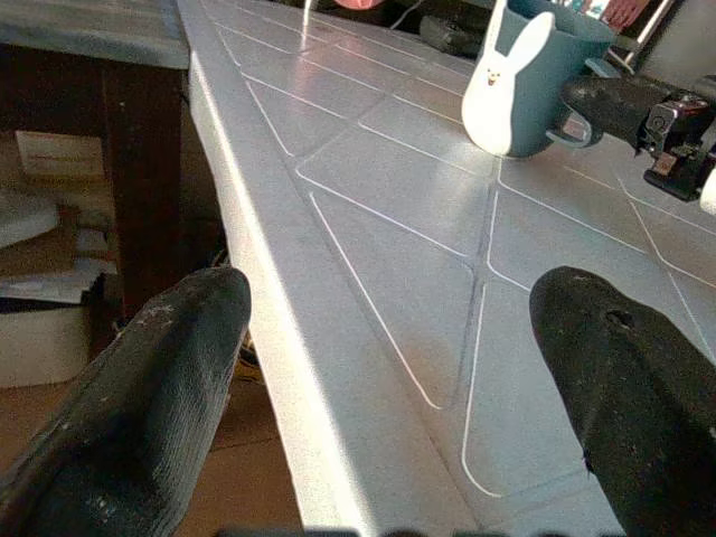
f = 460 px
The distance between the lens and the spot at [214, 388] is eight centimetres.
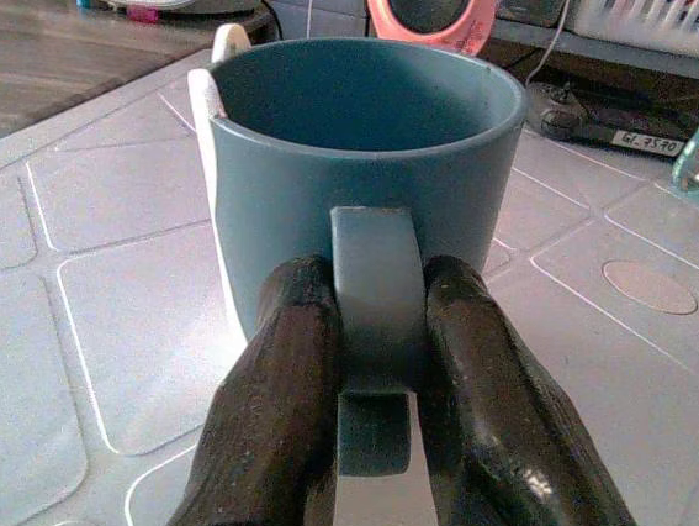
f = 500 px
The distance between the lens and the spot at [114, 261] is twenty-one centimetres.
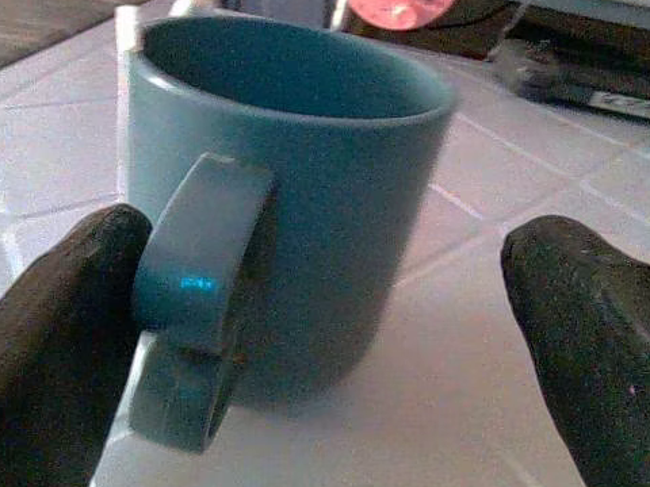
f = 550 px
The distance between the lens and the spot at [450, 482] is fifteen centimetres.
